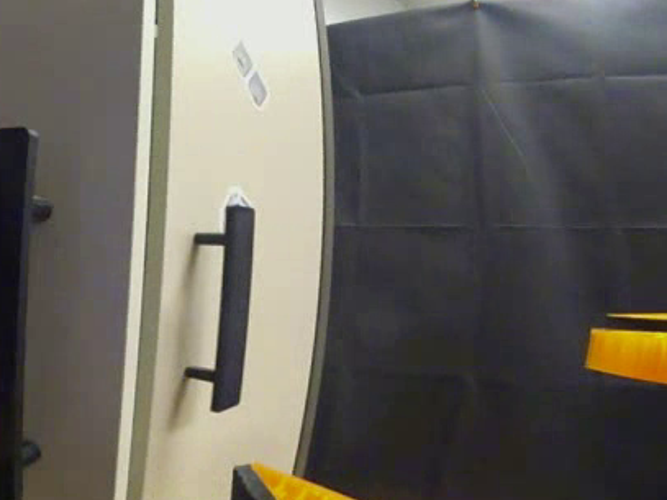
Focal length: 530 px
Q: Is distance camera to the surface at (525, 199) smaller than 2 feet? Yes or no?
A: No.
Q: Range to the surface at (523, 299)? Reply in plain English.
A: The z-distance from the camera to the surface at (523, 299) is 3.9 feet.
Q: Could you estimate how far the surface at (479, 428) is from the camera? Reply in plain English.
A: The z-distance from the camera to the surface at (479, 428) is 3.9 feet.
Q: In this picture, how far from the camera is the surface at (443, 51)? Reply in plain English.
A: Seen from the camera, the surface at (443, 51) lies at a depth of 4.2 feet.
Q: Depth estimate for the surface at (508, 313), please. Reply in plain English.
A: In this image, the depth of the surface at (508, 313) is roughly 3.9 feet.
